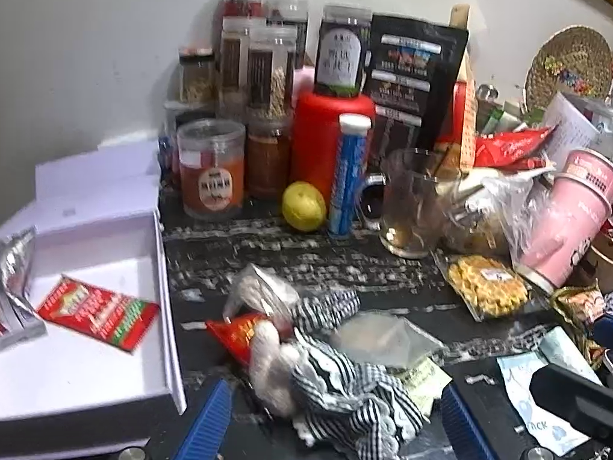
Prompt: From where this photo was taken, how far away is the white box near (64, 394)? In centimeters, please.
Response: 23.2

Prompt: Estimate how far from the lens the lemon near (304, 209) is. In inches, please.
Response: 16.5

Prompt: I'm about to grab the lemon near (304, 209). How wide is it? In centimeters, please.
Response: 5.1

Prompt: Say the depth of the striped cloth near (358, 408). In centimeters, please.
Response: 21.9

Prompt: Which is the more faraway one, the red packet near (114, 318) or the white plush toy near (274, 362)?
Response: red packet

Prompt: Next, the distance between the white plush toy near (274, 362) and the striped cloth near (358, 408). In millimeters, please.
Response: 61

